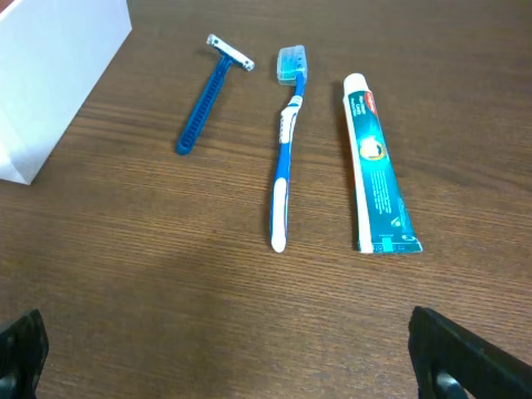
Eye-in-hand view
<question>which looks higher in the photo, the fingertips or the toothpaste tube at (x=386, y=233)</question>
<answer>The toothpaste tube at (x=386, y=233) is higher in the photo.</answer>
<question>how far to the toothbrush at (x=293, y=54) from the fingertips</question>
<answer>About 265 millimetres straight-line.</answer>
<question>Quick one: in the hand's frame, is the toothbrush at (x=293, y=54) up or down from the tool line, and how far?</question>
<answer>The up/down move of the end effector in its own frame that lines it up with the toothbrush at (x=293, y=54) is 56 millimetres up.</answer>
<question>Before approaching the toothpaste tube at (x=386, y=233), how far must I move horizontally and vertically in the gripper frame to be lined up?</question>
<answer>To line the gripper up with the toothpaste tube at (x=386, y=233) in its own frame, it should move 97 millimetres right and 35 millimetres down.</answer>
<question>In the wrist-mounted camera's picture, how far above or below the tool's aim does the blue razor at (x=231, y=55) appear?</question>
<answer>Should be 55 millimetres up.</answer>
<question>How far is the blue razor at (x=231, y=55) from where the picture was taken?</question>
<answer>It's 298 millimetres away.</answer>
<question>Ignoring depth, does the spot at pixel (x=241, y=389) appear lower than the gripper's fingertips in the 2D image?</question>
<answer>Yes.</answer>
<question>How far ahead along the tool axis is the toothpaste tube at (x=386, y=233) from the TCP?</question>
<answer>About 112 millimetres along the axis.</answer>
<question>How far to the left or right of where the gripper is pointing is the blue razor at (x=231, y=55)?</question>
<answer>Roughly 8 millimetres right for the blue razor at (x=231, y=55).</answer>
